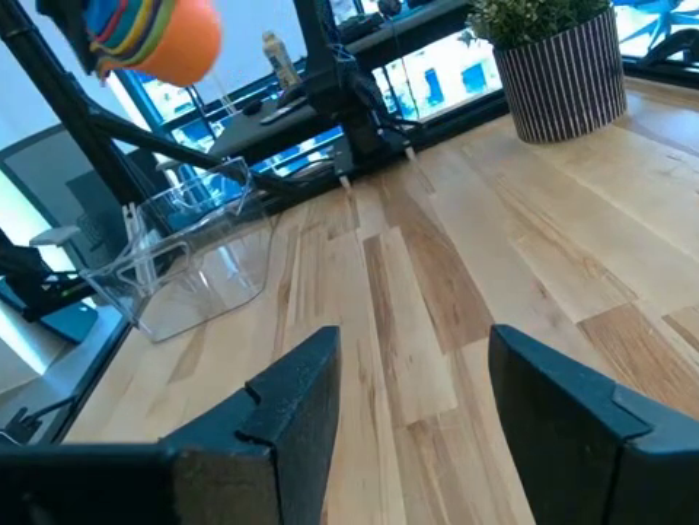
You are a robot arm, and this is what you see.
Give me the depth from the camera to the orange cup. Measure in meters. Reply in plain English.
The estimated depth of the orange cup from the camera is 0.367 metres.
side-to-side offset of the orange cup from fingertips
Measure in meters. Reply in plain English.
The side-to-side move that centers the gripper on the orange cup is 0.164 metres left.
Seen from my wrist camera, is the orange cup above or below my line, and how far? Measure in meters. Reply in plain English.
According to the wrist camera, the orange cup sits relative to the claw's center line at 0.076 metres up.
